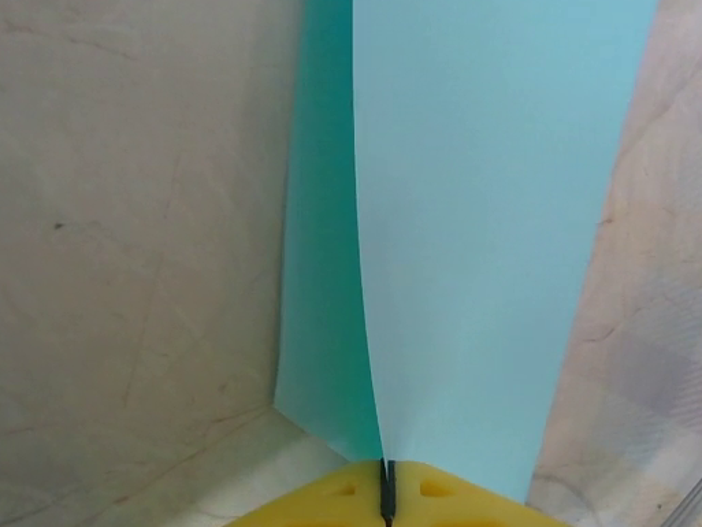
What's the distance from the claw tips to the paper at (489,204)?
62 mm.

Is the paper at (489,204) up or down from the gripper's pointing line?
Up.

